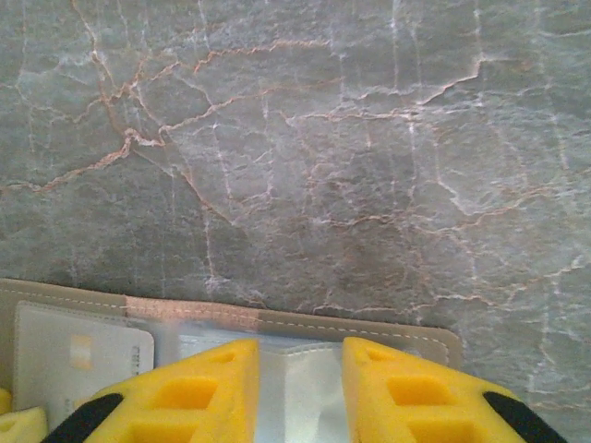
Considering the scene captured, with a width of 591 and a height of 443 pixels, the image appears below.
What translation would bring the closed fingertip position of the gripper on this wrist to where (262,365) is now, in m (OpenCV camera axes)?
(-0.011, 0.010, 0.016)

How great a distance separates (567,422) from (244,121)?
0.12 metres

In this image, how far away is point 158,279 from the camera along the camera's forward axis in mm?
118

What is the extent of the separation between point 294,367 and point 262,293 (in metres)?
0.02

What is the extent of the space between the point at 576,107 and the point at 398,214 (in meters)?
0.05

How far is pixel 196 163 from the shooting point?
11.3 centimetres

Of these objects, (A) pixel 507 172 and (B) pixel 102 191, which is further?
(B) pixel 102 191

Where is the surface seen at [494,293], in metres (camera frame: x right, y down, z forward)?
(0.054, 0.021, 0.099)

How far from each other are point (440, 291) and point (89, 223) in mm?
114

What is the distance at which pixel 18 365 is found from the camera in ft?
0.41

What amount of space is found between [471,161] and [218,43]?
0.267 ft

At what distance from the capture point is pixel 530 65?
0.309 feet

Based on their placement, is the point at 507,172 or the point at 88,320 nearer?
the point at 507,172

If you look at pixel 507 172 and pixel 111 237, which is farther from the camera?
pixel 111 237

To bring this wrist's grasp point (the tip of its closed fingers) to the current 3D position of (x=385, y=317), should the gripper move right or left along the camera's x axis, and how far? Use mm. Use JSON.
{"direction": "right", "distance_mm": 25}

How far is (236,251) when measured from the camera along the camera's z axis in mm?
112

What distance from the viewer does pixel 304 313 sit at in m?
0.11

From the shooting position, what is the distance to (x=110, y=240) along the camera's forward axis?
12.0 cm

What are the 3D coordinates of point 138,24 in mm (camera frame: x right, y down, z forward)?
(-51, -61, 113)

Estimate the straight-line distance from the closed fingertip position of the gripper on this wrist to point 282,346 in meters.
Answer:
0.02

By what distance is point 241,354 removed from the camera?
0.261ft

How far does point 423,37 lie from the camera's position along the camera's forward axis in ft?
0.32

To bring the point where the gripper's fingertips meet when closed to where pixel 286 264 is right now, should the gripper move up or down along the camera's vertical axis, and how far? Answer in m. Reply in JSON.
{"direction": "up", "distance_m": 0.021}

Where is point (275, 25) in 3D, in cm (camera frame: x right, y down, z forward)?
(-0.7, -5.7, 10.5)

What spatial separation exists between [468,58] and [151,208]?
0.339ft
